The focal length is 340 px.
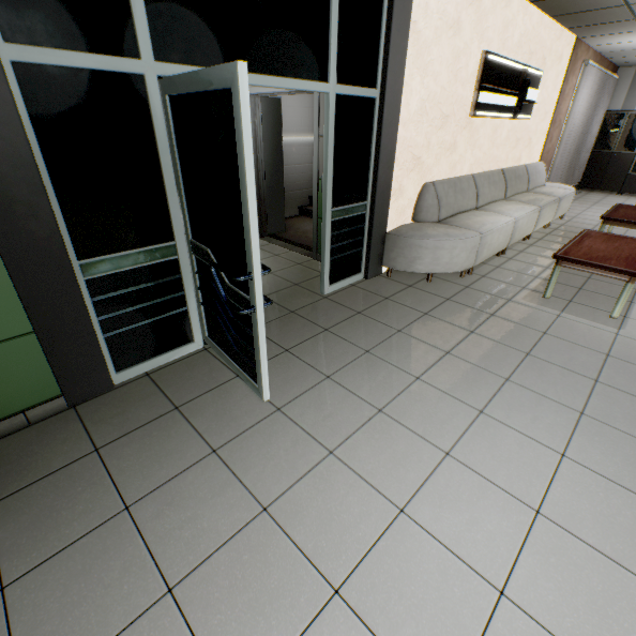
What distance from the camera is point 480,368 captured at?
2831 millimetres

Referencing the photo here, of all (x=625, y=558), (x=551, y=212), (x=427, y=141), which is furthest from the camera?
(x=551, y=212)

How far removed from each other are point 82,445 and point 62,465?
0.46 feet

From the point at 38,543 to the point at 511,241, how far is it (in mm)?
5997

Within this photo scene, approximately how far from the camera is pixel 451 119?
14.6 ft

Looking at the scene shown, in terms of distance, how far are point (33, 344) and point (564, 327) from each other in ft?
14.6

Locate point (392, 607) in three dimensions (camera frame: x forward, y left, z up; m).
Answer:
(1.44, -0.31, -1.20)

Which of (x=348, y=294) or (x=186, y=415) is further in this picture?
(x=348, y=294)

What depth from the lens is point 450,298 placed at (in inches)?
156

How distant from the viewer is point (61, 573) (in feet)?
5.00

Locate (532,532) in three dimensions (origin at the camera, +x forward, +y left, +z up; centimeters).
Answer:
(171, -106, -106)

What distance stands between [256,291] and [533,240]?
234 inches

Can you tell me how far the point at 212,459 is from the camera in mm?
2036

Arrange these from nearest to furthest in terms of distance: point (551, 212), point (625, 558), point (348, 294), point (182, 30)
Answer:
point (625, 558), point (182, 30), point (348, 294), point (551, 212)

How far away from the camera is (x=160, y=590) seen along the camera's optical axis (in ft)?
4.84

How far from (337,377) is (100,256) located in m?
1.86

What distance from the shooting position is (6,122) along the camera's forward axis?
1668 millimetres

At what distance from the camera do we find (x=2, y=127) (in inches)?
65.5

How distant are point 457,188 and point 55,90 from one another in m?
4.59

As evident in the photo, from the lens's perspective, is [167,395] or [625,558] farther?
[167,395]

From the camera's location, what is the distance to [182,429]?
87.7 inches

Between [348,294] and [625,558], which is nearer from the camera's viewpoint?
[625,558]

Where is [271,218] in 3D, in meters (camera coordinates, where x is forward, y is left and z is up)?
(5.94, 0.81, 1.73)
